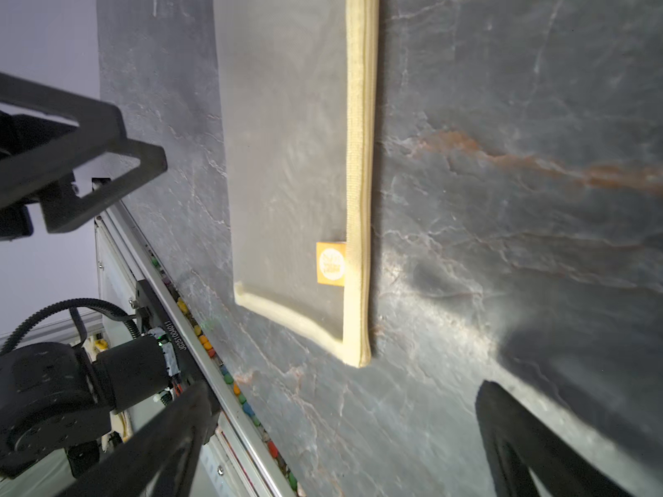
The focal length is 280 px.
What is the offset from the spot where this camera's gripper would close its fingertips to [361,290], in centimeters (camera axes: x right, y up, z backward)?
(1.0, 3.0, -3.6)

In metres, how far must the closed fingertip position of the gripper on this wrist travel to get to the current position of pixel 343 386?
0.072

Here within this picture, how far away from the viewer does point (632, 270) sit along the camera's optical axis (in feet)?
0.249

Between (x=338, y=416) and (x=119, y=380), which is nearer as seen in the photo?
(x=338, y=416)

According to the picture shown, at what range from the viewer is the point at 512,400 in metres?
0.081

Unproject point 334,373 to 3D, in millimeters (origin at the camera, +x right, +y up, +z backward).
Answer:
(2, -69, -166)

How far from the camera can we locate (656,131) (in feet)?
0.223

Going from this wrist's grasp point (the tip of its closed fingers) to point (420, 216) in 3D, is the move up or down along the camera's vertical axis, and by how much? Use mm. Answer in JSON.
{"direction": "up", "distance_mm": 61}

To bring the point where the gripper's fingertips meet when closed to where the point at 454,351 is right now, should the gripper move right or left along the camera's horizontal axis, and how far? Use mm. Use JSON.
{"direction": "right", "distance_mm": 47}

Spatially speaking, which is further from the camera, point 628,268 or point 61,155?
point 61,155

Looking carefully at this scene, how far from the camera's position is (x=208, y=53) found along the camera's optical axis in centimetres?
19.1

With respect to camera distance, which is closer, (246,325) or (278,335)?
(278,335)

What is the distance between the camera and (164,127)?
0.259 metres

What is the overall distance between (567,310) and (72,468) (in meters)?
0.358

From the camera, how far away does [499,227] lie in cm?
9.5

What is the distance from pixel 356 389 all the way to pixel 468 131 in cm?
13.2

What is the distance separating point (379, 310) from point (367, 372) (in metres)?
0.037

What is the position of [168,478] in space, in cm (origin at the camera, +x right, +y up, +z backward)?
(-4.7, -6.2, -8.4)

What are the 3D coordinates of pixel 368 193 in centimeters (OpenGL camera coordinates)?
(1.7, 2.3, -12.3)

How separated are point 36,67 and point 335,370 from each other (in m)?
0.473

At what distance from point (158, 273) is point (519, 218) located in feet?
1.329

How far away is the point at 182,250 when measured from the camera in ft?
0.924

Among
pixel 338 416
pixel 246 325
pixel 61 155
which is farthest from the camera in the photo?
pixel 246 325

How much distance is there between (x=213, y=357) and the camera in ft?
1.048

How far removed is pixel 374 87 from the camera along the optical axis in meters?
0.114

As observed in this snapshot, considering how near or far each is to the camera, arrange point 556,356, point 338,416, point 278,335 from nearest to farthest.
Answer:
point 556,356, point 338,416, point 278,335

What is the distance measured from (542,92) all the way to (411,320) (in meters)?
0.091
